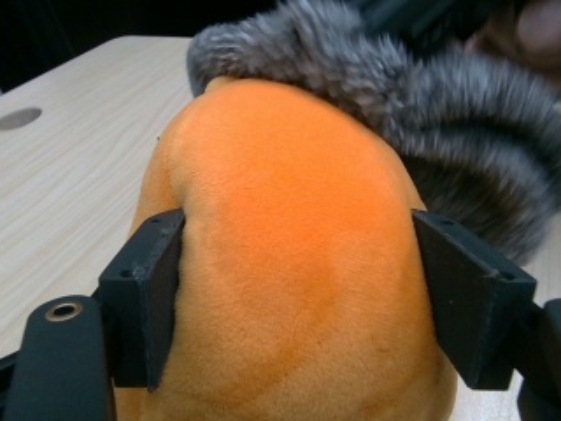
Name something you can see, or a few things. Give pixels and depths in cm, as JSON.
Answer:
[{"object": "orange plush", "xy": [304, 244], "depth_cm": 8.1}]

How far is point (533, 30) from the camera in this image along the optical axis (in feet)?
0.439

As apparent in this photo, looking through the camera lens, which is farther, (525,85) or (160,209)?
(525,85)

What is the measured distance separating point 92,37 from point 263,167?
148.4cm

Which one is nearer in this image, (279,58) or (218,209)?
(218,209)

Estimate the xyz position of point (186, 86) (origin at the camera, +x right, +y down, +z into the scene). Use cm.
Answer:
(-10.2, -13.4, 40.7)

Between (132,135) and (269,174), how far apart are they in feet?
0.958

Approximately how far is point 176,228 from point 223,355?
1.08 inches

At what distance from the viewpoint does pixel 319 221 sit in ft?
0.274

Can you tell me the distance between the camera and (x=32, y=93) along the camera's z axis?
1.447 ft

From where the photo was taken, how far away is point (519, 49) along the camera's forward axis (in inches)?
5.76

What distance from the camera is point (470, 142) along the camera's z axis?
0.122 m

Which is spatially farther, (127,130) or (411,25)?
(127,130)

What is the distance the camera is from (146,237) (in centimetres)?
7.6

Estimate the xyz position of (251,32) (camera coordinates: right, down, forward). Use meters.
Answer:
(-0.009, -0.054, 0.115)

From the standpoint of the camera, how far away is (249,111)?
0.091 metres

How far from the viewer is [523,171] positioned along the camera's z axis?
4.87 inches
